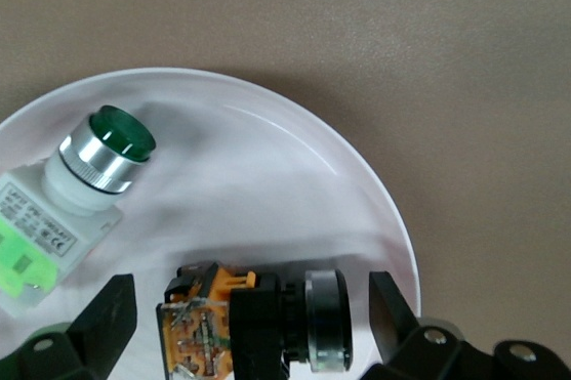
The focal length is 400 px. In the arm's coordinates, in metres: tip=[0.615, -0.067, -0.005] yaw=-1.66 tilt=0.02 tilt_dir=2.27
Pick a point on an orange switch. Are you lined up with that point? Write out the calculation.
Orange switch: at (254, 323)
Where the gripper would land: (252, 279)
Gap right in the image ~ 0.003 m
Gap up in the image ~ -0.002 m
Image right, in the arm's axes = (cos(yaw), sin(yaw)) = (cos(-1.66), sin(-1.66)) = (-0.089, -0.996)
Image up, in the arm's axes = (-sin(yaw), cos(yaw)) = (0.996, -0.089)
Move = gap right * image right + gap up * image up = 0.003 * (-0.089, -0.996) + (-0.002) * (0.996, -0.089) = (-0.002, -0.003) m
Target = tip + move = (0.615, -0.067) + (-0.002, -0.003) = (0.613, -0.070) m
Length of the move = sqrt((-0.002)**2 + (-0.003)**2) = 0.004 m
Lined up (within 0.02 m)? 0.004 < 0.02, so yes
